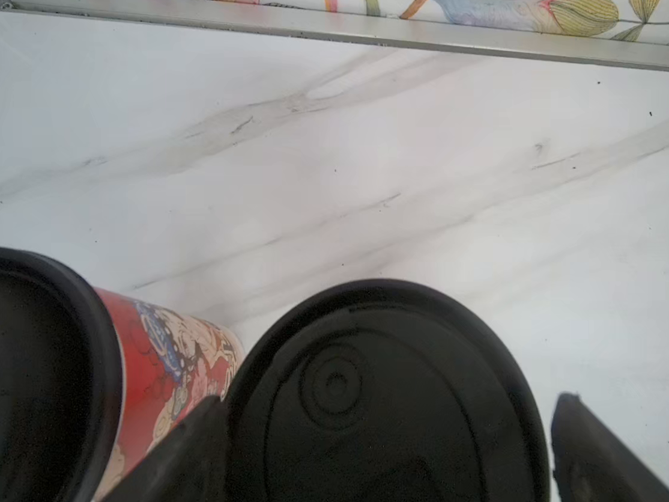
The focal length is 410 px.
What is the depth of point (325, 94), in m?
0.33
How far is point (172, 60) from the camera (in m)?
0.34
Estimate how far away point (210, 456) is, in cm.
8.6
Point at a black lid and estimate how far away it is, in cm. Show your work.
Location: (346, 436)
Endpoints: (230, 420), (539, 420)
Size in the image = 539 - 230 = 309 px
Physical size ≈ 6.9 cm
Distance from the camera = focal length * physical size / size in the image = 410 * 6.9 / 309 = 9.2 cm
